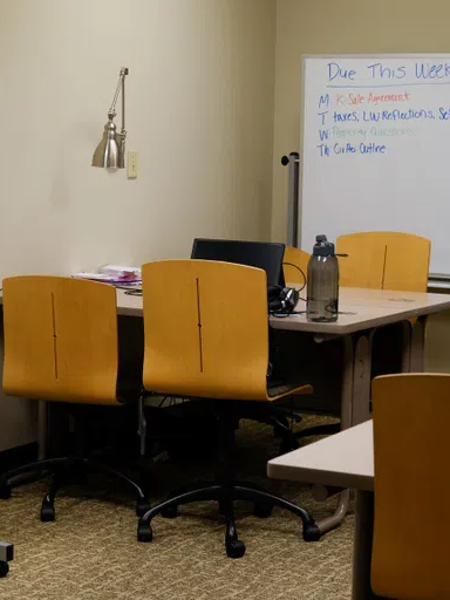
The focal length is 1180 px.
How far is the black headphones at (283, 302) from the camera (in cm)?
412.9
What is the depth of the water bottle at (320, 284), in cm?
403.1
